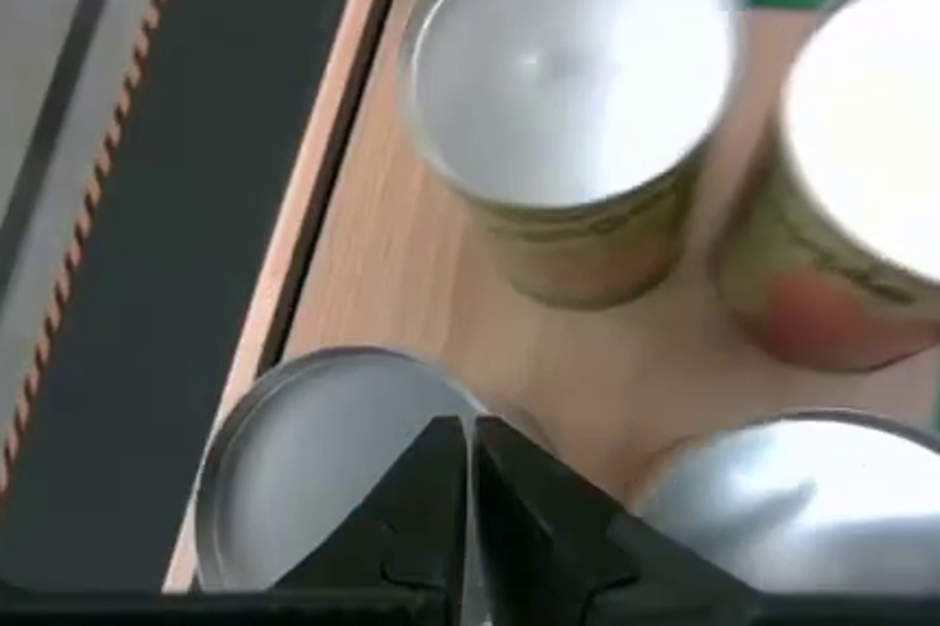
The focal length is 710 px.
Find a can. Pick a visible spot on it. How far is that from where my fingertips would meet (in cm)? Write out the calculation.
Where the fingertips would meet: pixel (468, 446), depth ≈ 11.0 cm
Can: pixel (574, 31), depth ≈ 13.6 cm
Ahead = object depth − fingertip depth = 13.6 − 11.0 = 2.6 cm
Right of the fingertips ≈ 2.3 cm
Down from the fingertips ≈ -7.5 cm
Straight-line distance = √(ahead² + right² + down²) = √(2.6² + 2.3² + (-7.5)²) = 8.3 cm
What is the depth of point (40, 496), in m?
1.265
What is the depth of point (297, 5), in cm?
126.8
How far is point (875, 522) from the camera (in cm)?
10.0
